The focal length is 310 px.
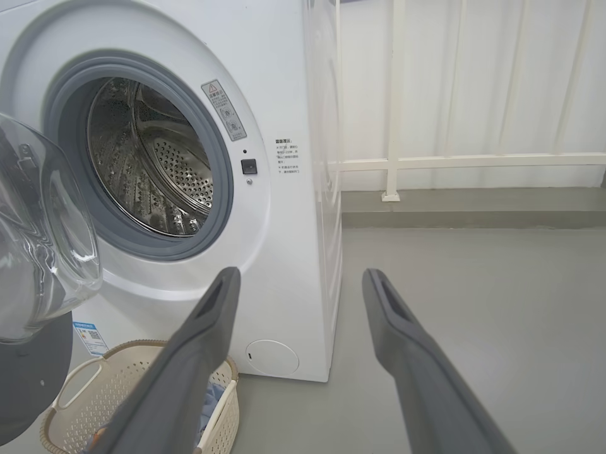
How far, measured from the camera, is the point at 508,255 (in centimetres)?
104.1

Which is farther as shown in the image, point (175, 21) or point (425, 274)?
point (425, 274)

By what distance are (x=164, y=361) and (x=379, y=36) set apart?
1.39 meters

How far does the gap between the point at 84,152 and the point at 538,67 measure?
1.42 meters

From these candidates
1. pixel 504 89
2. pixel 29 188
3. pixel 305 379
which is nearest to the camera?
pixel 29 188

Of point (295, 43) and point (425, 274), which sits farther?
point (425, 274)

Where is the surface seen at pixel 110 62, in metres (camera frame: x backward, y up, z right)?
(-0.435, 0.230, -0.270)

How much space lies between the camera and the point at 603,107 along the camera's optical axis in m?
1.15

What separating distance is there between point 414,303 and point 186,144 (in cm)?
76.2

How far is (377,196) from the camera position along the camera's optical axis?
1.44 metres

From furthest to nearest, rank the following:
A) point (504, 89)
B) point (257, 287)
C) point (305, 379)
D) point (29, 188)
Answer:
point (504, 89) > point (305, 379) > point (257, 287) > point (29, 188)

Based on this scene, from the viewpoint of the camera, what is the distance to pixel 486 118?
1.24 meters

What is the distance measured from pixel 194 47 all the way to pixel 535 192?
4.733 feet

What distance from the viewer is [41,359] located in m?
0.35

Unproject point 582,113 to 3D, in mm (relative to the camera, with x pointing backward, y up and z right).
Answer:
(-1169, 417, 1022)

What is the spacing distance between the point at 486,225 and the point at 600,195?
0.49 m

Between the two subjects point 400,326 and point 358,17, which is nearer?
point 400,326

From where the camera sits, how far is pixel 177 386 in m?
0.06

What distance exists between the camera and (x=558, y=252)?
3.365 ft

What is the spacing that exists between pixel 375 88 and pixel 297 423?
1.21m

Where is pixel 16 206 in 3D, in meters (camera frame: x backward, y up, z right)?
(-0.326, 0.023, -0.317)

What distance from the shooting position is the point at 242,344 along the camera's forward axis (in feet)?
1.97

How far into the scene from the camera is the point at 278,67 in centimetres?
38.5
